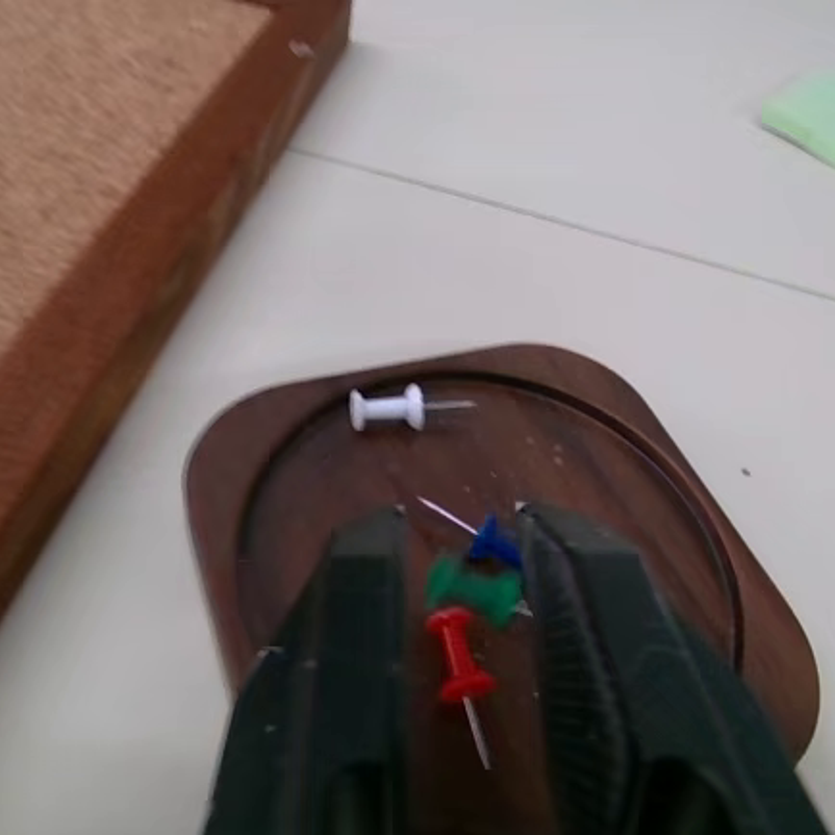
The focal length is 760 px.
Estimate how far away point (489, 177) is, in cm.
21.4
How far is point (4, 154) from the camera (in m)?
0.17
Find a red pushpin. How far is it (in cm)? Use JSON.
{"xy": [466, 682], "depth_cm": 10.9}
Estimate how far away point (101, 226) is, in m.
0.15
